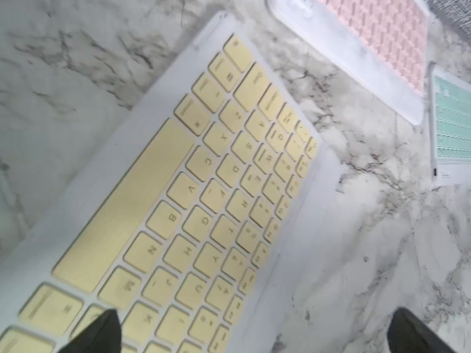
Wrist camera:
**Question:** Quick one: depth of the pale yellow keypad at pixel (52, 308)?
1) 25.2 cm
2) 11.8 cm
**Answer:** 2) 11.8 cm

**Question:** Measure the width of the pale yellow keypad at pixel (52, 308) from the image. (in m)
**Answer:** 0.019 m.

